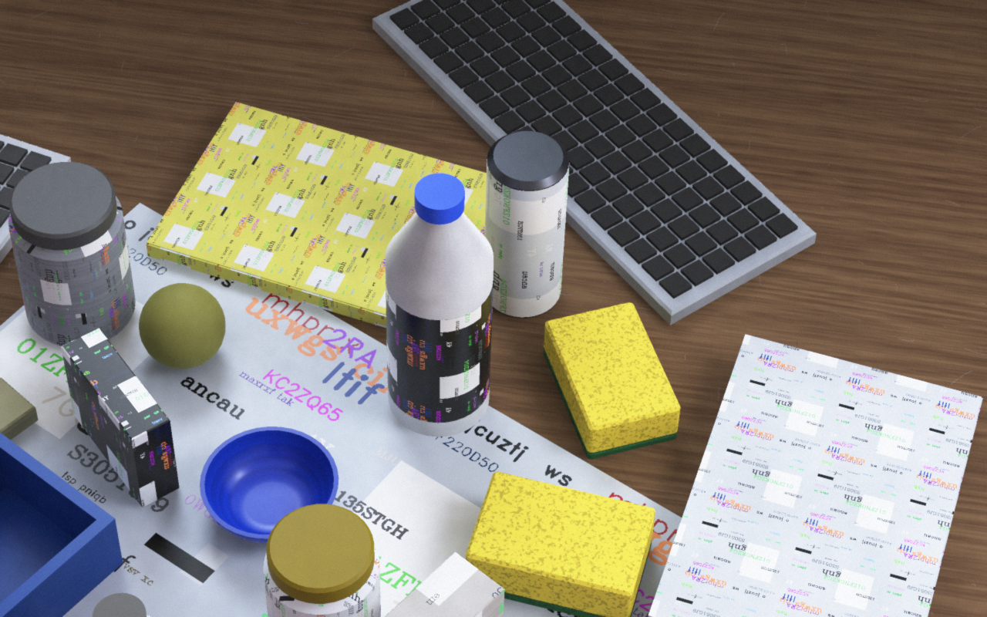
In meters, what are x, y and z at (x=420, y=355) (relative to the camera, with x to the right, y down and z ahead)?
(-0.045, 0.029, 1.461)

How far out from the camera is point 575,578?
140.8cm

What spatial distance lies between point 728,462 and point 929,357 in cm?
19.1

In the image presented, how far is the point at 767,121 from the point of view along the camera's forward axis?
1.718m

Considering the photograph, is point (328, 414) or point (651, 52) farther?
point (651, 52)

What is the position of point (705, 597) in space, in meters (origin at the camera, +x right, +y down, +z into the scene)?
(0.127, 0.173, 1.405)

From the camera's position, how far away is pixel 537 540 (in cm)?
142.6

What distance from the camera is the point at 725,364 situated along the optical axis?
156.8 centimetres

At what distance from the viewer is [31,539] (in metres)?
1.460

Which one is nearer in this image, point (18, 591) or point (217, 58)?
point (18, 591)

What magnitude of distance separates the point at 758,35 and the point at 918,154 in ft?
0.538

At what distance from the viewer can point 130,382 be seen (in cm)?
145.5

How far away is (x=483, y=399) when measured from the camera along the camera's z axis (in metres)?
1.521

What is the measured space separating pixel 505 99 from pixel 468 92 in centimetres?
2.7

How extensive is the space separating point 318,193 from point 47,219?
0.736 ft

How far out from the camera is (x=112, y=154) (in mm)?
1683

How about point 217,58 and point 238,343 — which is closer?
point 238,343
